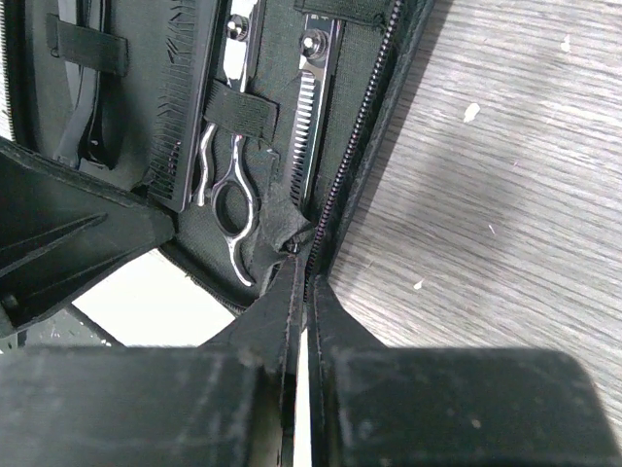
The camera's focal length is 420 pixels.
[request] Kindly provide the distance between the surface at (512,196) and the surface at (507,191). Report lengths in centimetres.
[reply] 0.2 centimetres.
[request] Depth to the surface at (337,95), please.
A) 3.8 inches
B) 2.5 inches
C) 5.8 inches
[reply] C
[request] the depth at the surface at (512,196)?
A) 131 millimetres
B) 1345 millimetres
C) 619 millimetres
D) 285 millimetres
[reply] A
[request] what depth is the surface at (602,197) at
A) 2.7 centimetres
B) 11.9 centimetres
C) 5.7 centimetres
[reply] B
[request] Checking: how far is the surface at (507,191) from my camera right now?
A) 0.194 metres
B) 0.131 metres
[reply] B
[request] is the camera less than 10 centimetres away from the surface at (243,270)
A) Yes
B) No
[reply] B
